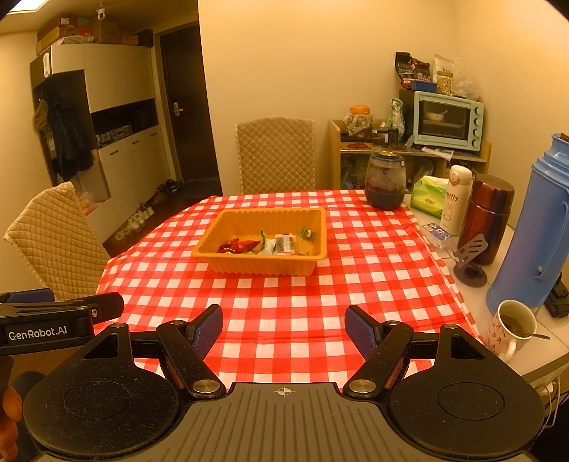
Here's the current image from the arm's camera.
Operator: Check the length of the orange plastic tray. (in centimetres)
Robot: 27.8 cm
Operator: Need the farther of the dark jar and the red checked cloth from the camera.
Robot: the dark jar
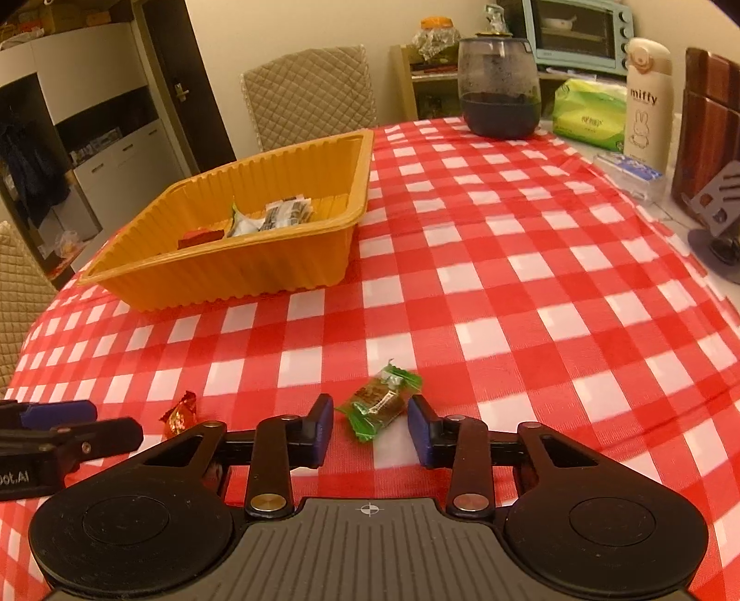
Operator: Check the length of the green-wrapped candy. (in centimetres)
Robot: 4.1 cm
